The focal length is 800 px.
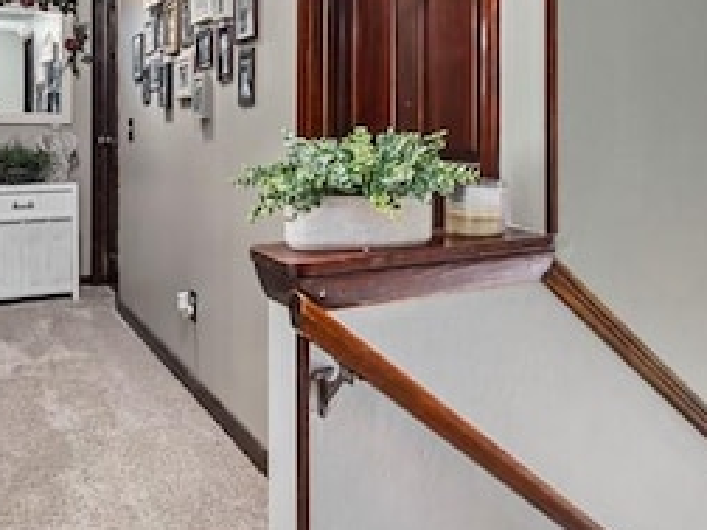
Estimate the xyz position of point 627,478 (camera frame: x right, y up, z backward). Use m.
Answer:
(0.55, -0.42, -1.68)

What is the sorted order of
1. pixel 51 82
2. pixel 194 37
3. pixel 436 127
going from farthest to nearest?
pixel 51 82
pixel 194 37
pixel 436 127

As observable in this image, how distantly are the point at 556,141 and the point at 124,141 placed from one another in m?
3.76

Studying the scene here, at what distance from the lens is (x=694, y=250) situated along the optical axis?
177 centimetres

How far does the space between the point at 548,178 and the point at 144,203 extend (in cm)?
320

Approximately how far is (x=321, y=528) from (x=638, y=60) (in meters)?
1.09

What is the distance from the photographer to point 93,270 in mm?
5935

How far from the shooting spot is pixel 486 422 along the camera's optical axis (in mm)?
1459

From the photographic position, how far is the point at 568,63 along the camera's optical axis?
59.5 inches

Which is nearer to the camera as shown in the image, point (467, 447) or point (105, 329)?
point (467, 447)

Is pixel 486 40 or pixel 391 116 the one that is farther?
pixel 391 116

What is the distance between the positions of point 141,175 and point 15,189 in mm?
1228

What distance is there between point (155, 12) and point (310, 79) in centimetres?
190

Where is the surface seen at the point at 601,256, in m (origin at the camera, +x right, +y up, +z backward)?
(0.50, 0.02, -1.62)

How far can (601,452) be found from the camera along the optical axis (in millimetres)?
1629

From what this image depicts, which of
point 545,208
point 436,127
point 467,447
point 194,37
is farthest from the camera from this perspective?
point 194,37

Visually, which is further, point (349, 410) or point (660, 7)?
point (660, 7)

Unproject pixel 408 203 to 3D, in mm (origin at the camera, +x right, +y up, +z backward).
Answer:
(95, 112, -1379)

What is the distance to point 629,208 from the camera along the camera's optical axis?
64.9 inches

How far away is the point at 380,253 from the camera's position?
1.31 m

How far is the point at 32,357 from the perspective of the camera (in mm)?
4164

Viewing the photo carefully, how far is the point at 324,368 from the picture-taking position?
1237 mm

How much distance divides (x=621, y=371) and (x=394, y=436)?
1.94 ft
